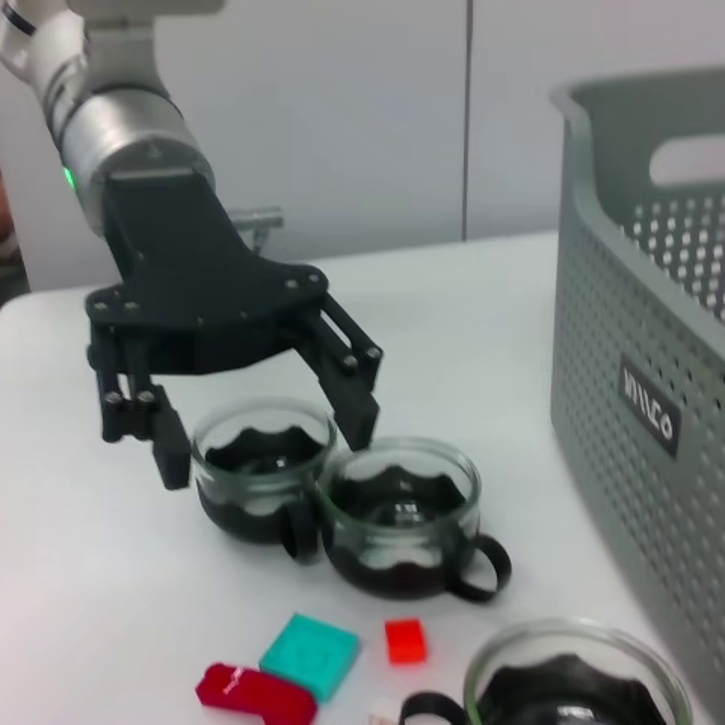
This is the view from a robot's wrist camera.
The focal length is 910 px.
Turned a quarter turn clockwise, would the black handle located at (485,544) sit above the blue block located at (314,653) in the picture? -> no
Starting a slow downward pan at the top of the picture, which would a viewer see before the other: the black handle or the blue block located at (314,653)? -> the black handle
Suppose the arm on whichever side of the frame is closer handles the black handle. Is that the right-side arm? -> yes
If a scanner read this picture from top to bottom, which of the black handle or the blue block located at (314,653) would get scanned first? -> the black handle
